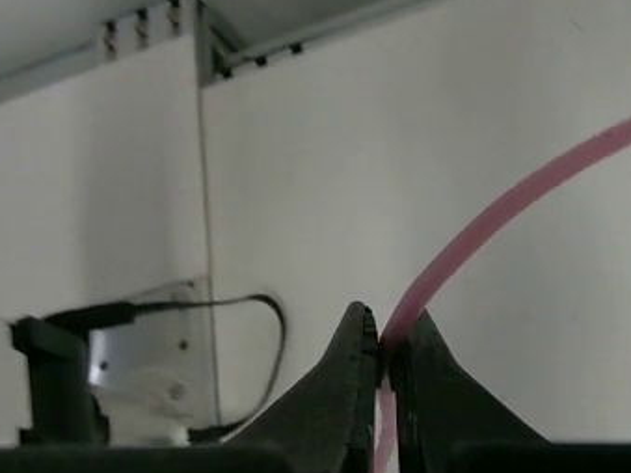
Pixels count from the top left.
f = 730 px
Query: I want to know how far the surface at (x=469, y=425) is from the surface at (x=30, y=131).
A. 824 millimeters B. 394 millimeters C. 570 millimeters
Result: C
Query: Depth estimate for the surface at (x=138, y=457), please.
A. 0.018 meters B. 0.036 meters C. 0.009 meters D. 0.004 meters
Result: B
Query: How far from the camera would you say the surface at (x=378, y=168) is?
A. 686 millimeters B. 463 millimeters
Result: B
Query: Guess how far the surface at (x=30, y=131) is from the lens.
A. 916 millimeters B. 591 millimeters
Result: B
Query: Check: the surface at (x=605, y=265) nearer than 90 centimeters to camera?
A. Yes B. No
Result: A
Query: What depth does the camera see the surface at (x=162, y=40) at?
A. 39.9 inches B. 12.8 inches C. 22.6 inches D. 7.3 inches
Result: C
